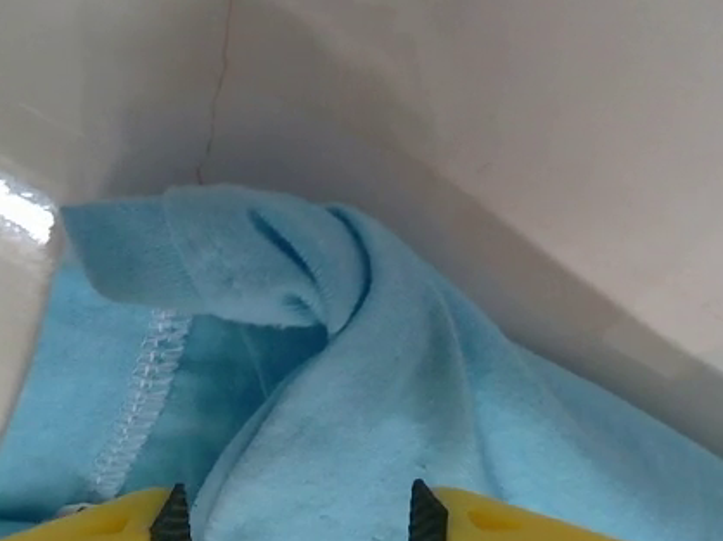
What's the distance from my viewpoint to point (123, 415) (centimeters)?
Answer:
12.0cm.
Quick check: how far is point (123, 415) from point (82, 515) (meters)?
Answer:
0.043m.
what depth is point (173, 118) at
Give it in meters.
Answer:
0.095m.
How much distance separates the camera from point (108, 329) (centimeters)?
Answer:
11.1cm.
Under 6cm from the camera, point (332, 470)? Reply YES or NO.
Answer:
NO.
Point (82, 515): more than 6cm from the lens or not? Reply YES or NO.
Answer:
YES.
